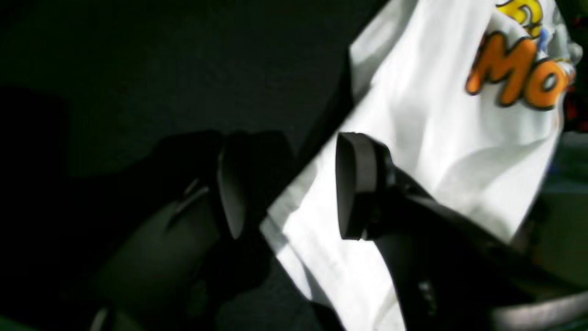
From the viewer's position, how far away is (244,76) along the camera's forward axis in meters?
0.14

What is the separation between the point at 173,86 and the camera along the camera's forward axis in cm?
12.2

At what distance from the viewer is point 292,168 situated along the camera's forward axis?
6.04 inches

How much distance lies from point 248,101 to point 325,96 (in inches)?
2.00

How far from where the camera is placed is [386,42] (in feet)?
0.59

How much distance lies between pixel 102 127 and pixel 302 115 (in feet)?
0.33

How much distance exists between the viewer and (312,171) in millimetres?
149

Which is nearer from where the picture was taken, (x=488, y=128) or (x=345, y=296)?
(x=345, y=296)

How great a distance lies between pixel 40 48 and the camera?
98 millimetres

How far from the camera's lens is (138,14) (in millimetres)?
114

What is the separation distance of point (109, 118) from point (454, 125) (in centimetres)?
23.9

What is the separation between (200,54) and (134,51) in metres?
0.03

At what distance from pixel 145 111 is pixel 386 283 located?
173 mm

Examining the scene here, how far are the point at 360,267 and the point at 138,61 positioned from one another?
0.17m

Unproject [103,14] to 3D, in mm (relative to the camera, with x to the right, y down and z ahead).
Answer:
(-86, -68, 108)

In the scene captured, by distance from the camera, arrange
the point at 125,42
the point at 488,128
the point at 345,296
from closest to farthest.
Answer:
the point at 125,42, the point at 345,296, the point at 488,128

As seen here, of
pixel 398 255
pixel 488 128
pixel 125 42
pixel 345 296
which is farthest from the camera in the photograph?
pixel 488 128

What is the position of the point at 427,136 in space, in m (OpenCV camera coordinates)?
(0.100, -0.024, 0.193)

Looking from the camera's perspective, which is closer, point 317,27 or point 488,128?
point 317,27

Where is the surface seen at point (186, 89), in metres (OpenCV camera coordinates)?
(-0.056, -0.039, 0.125)

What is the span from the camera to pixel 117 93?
11.2cm

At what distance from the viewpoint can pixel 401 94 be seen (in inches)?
7.32

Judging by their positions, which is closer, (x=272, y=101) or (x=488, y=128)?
(x=272, y=101)
